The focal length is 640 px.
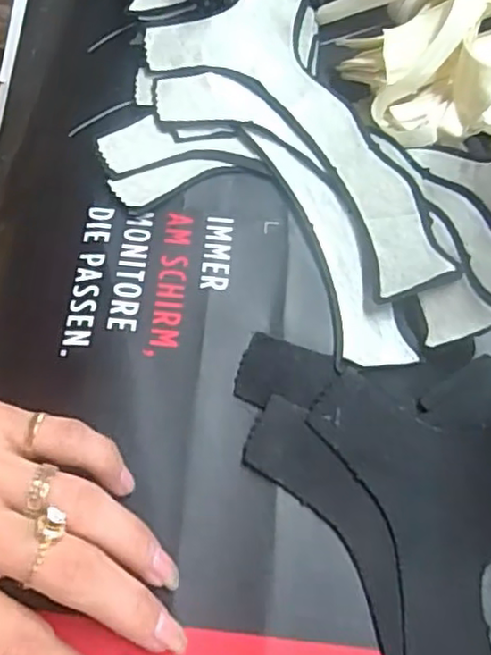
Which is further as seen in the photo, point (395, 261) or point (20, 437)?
point (395, 261)

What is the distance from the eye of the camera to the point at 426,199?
0.273m

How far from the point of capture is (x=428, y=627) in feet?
0.800

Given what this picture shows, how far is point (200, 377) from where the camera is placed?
271 millimetres

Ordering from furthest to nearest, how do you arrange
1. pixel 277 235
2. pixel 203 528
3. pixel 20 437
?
1. pixel 277 235
2. pixel 203 528
3. pixel 20 437

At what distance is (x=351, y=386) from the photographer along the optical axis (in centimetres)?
26.8

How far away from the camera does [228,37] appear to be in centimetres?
29.8

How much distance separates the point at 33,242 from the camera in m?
0.320

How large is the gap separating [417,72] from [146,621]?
0.805 feet

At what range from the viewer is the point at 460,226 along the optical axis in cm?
26.5

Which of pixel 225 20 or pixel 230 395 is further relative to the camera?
pixel 225 20

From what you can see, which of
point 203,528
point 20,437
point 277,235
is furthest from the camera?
point 277,235

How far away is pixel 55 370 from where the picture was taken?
0.908 ft

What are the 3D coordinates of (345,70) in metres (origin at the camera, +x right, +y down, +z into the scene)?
(0.050, -0.129, 0.304)

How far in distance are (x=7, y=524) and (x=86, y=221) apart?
136mm

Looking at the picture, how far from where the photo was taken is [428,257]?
0.870 ft

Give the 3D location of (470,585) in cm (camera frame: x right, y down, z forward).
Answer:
(7.6, 8.5, 24.7)

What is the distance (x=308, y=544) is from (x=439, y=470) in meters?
0.055

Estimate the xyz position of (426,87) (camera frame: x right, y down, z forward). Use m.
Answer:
(0.089, -0.119, 0.303)

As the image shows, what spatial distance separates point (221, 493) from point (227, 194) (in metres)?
0.129

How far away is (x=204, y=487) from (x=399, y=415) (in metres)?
0.080

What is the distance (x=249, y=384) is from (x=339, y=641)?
0.091 metres
